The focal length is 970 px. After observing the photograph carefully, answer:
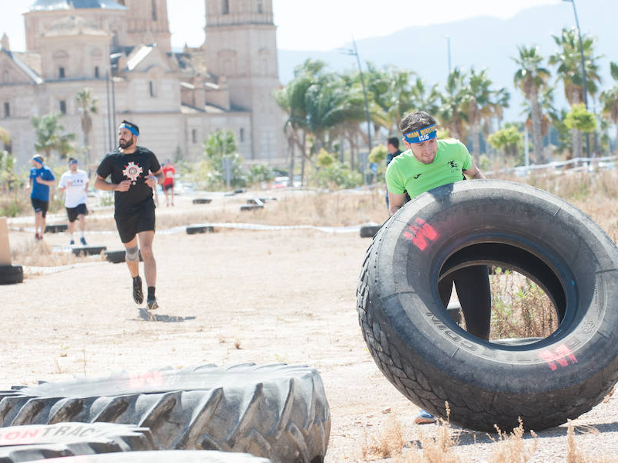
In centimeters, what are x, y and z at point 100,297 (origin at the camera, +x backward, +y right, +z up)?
(-1101, -236, -74)

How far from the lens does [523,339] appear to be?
5380 mm

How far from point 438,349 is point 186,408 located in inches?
44.9

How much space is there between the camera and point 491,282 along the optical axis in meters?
7.62

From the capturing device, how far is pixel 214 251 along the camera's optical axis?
676 inches

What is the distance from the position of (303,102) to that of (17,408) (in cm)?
7119

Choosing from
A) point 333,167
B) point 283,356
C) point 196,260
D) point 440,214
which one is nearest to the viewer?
point 440,214

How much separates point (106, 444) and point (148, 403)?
70 centimetres

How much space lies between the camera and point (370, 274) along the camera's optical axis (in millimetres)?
4498

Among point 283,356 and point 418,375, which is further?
point 283,356

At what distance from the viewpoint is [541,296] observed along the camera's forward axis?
6.79m

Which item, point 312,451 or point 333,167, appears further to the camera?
point 333,167

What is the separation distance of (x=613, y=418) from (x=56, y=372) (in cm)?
376

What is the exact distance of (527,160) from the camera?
58.9 meters

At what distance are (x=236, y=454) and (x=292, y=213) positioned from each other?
21.9 m

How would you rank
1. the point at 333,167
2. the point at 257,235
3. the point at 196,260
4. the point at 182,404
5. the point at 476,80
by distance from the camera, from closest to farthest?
1. the point at 182,404
2. the point at 196,260
3. the point at 257,235
4. the point at 333,167
5. the point at 476,80

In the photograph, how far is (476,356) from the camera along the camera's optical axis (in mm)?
4156

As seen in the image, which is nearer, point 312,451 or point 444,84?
point 312,451

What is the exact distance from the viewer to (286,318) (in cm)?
903

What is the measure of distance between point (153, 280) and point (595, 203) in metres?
10.6

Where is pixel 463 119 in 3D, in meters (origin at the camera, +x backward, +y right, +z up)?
(-68.19, 10.87, 7.88)

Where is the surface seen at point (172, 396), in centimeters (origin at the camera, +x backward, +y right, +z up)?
(-372, -52, -63)

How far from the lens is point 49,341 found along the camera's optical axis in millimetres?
8060
